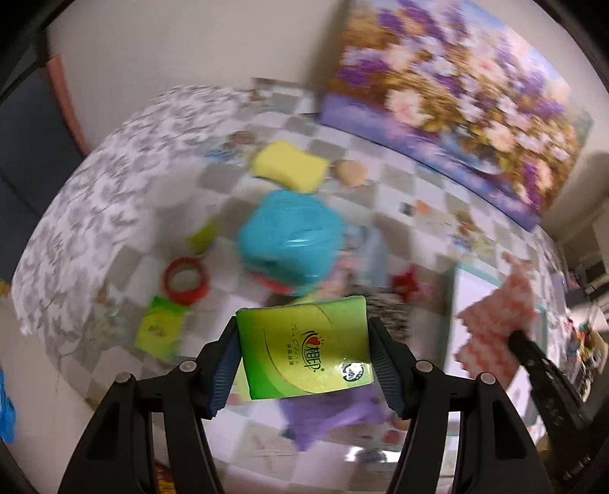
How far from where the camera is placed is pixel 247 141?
0.361 metres

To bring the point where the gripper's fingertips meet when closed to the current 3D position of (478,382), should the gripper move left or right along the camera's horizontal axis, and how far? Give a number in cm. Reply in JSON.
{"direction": "right", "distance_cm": 6.5}

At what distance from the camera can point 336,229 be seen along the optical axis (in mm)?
202

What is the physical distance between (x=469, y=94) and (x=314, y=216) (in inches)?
15.67

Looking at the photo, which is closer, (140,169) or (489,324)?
(489,324)

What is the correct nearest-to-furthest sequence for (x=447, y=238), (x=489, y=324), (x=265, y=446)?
(x=489, y=324) → (x=265, y=446) → (x=447, y=238)

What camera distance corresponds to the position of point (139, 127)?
0.370 m

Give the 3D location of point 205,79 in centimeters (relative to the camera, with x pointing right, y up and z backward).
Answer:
(-26.8, 49.5, -45.2)

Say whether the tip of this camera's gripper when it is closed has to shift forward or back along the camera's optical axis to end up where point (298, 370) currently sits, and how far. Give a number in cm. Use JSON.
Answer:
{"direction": "back", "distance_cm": 2.9}

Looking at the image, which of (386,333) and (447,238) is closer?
(386,333)

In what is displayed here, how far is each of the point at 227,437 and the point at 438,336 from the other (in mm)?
278

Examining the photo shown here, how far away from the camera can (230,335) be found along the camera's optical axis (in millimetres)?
96

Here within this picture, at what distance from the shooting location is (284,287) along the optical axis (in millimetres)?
216

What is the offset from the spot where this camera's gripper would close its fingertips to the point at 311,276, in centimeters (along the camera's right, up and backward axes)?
(0.6, 2.2, -5.3)

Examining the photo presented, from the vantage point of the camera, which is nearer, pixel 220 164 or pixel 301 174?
pixel 301 174

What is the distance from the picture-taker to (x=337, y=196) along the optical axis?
1.077 ft

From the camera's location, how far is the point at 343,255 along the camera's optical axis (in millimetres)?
234

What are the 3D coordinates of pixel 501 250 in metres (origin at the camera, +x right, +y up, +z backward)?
(0.386, 0.021, -0.334)

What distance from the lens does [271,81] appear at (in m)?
0.390

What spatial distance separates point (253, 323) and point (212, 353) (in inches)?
1.03

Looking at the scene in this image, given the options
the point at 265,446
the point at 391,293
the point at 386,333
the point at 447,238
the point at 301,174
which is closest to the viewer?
the point at 386,333

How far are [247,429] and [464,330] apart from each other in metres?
0.301

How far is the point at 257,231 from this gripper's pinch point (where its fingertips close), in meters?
0.093

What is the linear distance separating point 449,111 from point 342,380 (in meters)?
0.462

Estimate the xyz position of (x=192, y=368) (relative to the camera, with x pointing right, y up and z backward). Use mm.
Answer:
(-41, -40, -73)

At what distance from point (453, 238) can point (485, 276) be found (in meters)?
0.084

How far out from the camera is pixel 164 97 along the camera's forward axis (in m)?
0.430
